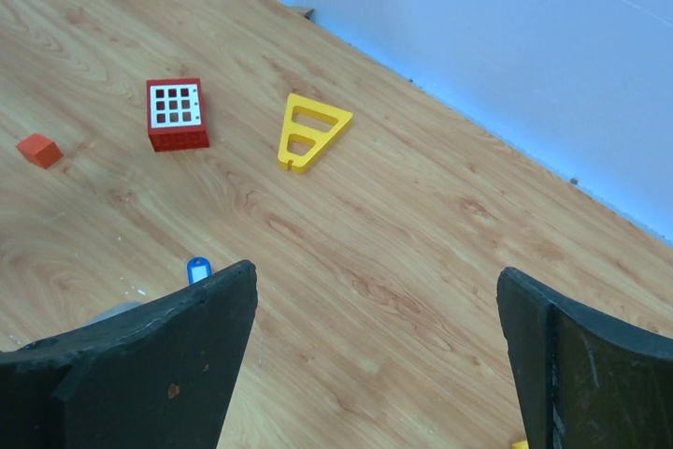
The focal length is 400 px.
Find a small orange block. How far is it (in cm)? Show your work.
Pixel: (39, 150)
Edge pixels: (28, 160), (52, 140)
Size in the image = sqrt((52 - 28)^2 + (160 - 140)^2) = 31 px
Actual size: about 3.2 cm
Depth = focal length * actual size / size in the image = 400 * 3.2 / 31 = 41.3 cm
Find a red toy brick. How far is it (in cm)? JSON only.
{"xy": [174, 97], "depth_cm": 50.2}
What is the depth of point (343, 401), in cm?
38.7
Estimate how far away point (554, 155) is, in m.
0.634
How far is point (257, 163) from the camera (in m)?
0.516
